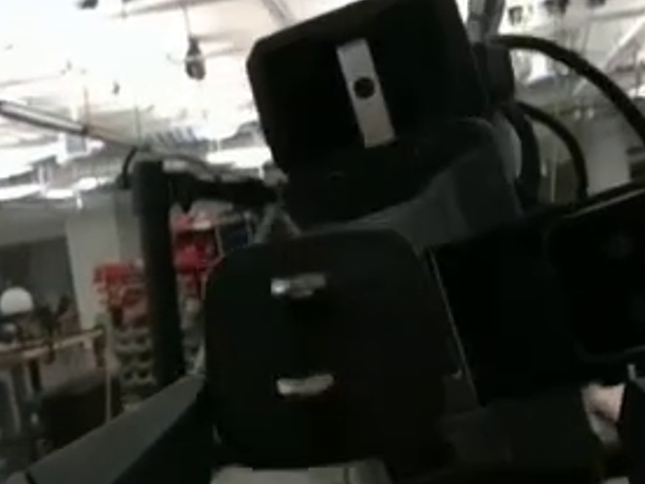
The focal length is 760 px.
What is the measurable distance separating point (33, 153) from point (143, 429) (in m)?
5.180

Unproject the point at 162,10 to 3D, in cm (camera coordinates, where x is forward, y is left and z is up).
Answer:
(428.2, 88.1, 127.6)

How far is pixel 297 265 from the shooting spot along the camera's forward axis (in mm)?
106

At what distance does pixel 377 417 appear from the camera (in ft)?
0.332

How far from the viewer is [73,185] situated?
4.909m

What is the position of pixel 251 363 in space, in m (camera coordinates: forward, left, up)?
(0.104, 0.010, -0.017)

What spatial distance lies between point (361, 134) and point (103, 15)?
4.329 metres

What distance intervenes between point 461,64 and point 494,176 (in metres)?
0.038

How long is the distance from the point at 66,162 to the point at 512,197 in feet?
16.531

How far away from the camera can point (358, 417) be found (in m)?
0.102

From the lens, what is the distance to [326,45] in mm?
216

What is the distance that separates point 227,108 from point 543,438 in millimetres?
4789

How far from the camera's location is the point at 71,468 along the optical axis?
0.246 feet

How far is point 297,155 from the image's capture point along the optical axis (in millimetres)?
219

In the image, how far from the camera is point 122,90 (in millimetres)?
4925

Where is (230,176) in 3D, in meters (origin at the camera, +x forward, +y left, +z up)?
(1.199, 0.143, 0.101)

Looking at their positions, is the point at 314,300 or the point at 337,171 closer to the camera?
the point at 314,300

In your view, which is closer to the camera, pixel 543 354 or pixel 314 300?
pixel 314 300

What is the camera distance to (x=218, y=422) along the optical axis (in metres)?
0.104

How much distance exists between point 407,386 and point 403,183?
97mm
